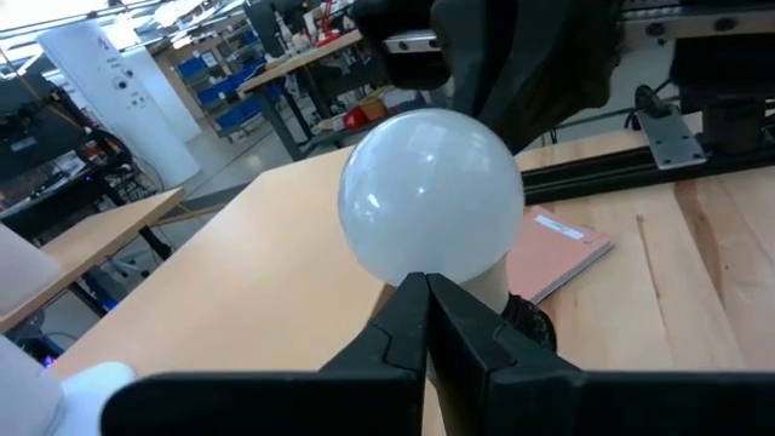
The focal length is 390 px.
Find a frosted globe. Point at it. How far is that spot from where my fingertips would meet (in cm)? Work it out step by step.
Where the fingertips would meet: pixel (427, 290), depth ~ 11.0 cm
Frosted globe: pixel (431, 195), depth ~ 11.8 cm
Forward = object depth - fingertip depth = 11.8 - 11.0 = 0.8 cm
Right of the fingertips ~ 0.2 cm
Down from the fingertips ~ -2.7 cm
Distance = sqrt(forward**2 + right**2 + down**2) = sqrt(0.8**2 + 0.2**2 + (-2.7)**2) = 2.8 cm
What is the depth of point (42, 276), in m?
1.089
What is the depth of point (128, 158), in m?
2.081
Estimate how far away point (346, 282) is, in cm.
58.9
